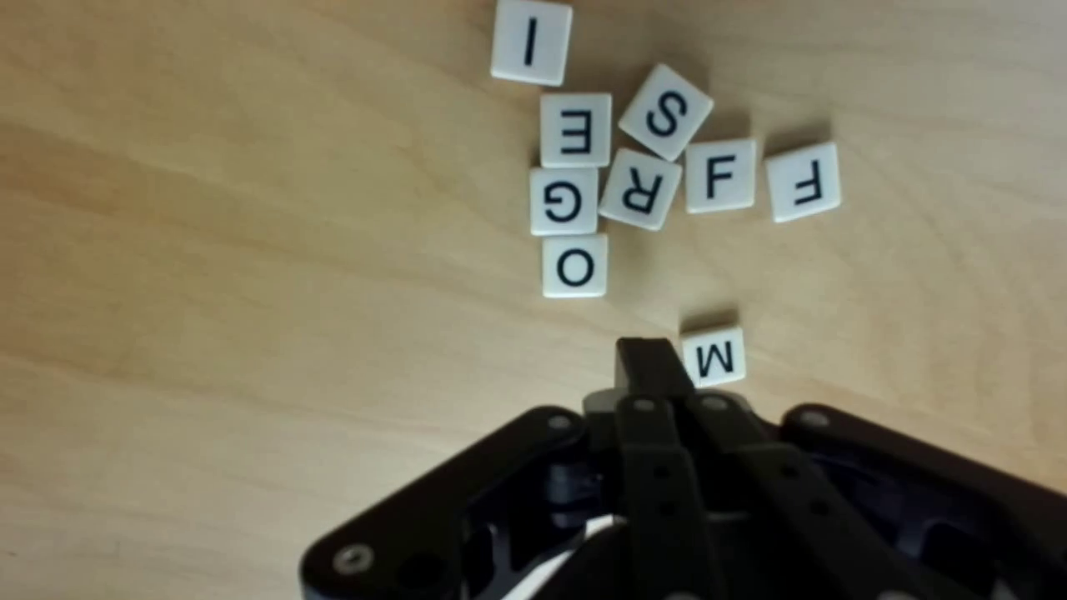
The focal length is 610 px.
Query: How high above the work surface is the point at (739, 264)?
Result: 0 centimeters.
